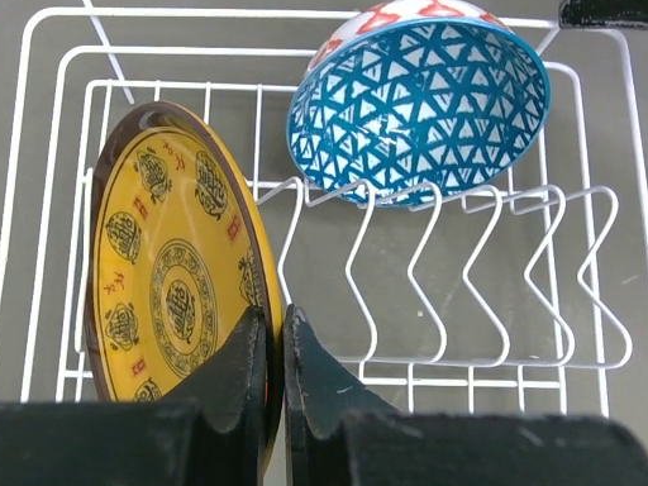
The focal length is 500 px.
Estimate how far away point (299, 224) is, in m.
0.306
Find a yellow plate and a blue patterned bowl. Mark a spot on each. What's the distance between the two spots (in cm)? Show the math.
Yellow plate: at (182, 261), depth ~ 18.7 cm
Blue patterned bowl: at (424, 90), depth ~ 25.3 cm
Difference in the image plane ~ 14.2 cm
Depth difference = 25.3 - 18.7 = 6.6 cm
Straight-line distance = sqrt(difference in the image plane**2 + depth difference**2) = sqrt(14.2**2 + 6.6**2) = 15.7 cm
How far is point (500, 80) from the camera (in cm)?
23.5
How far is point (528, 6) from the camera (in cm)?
33.3
